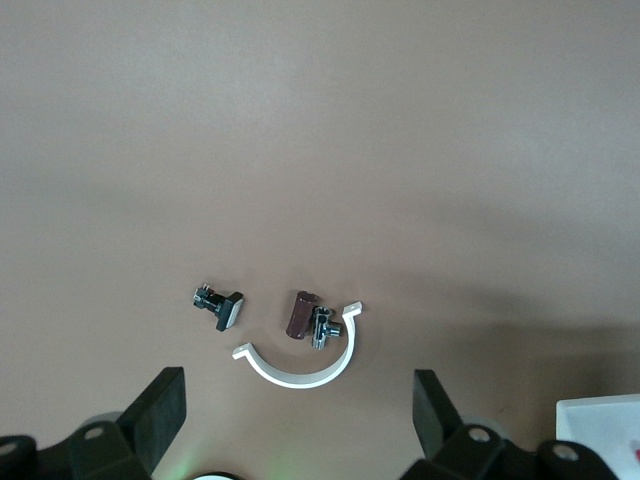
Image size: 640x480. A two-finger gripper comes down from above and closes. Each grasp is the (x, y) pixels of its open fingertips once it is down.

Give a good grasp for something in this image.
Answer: [[284, 313], [332, 343]]

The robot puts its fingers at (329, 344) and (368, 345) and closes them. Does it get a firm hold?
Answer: Yes

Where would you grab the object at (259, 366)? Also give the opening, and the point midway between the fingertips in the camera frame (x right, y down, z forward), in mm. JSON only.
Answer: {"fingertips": [[325, 356], [337, 379]], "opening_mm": 41, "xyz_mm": [12, 180, 564]}

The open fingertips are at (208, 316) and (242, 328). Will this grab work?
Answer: Yes

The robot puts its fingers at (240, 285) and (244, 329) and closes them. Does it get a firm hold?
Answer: No

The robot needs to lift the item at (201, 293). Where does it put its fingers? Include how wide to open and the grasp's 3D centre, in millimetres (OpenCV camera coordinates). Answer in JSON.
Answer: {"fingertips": [[206, 322], [237, 278]], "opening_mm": 85, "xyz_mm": [-143, 80, 548]}

